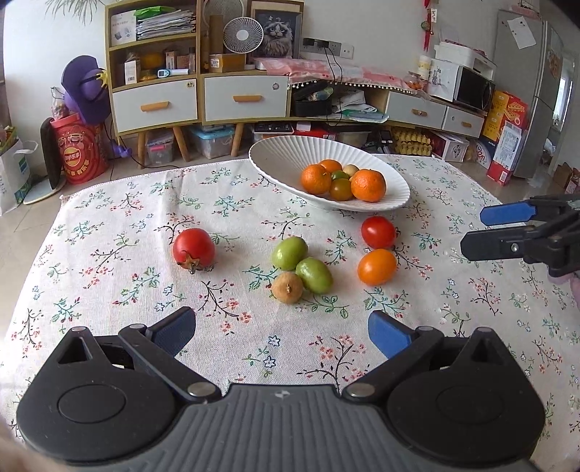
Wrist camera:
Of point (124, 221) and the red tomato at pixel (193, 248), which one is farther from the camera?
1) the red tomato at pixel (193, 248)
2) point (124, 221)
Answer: 2
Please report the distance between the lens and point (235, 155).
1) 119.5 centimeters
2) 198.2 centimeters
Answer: 1
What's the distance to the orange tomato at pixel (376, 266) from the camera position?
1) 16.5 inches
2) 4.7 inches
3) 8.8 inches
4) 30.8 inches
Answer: 3
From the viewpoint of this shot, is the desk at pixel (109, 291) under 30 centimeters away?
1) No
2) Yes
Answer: 2
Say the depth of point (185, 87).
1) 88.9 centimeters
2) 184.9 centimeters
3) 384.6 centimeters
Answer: 1
